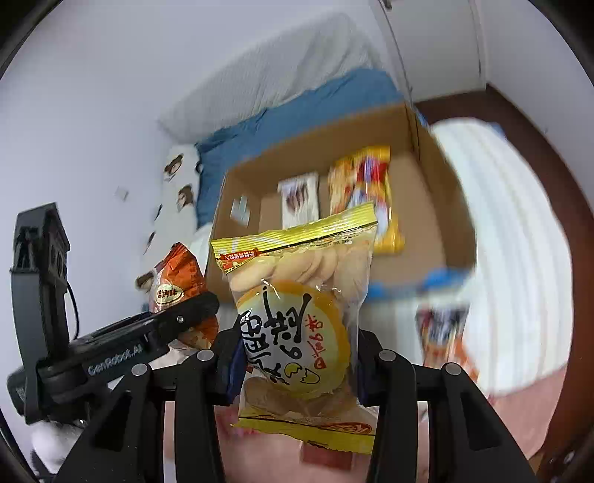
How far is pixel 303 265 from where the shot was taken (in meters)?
0.094

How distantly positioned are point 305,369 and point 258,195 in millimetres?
389

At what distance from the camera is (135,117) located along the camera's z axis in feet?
3.481

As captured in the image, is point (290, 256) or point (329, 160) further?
point (329, 160)

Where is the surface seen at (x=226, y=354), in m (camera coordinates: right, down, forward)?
(-0.028, 0.040, 0.080)

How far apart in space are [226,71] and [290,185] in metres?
1.259

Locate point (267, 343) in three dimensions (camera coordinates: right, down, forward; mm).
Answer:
(-12, 37, 88)

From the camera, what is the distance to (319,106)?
3.341 feet

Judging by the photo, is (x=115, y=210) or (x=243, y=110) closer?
(x=115, y=210)

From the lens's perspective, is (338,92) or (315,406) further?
(338,92)

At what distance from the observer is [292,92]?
1184 mm

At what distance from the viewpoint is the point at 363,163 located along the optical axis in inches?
12.70

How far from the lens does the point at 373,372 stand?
0.234ft

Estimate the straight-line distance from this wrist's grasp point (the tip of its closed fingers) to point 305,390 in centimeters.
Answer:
4.8

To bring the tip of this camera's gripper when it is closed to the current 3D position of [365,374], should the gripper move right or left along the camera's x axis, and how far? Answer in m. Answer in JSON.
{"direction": "right", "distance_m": 0.023}

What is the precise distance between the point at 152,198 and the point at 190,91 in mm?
747

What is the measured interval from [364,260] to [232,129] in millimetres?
1484

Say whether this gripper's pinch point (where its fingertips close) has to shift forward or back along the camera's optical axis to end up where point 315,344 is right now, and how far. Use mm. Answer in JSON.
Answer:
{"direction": "back", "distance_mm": 45}

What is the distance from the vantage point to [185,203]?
3.603 feet

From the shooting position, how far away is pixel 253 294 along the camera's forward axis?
0.093 metres

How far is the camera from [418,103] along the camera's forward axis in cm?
138.2

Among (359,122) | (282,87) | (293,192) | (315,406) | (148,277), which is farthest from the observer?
(282,87)

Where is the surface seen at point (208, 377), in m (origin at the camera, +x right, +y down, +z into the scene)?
(-0.032, 0.045, 0.069)

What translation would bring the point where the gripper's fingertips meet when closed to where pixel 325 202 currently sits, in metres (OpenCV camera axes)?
(0.044, -0.117, 0.232)

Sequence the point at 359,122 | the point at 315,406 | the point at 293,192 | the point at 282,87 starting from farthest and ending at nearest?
the point at 282,87 > the point at 293,192 > the point at 359,122 > the point at 315,406

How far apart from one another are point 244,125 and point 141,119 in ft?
2.531

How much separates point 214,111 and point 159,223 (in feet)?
2.690
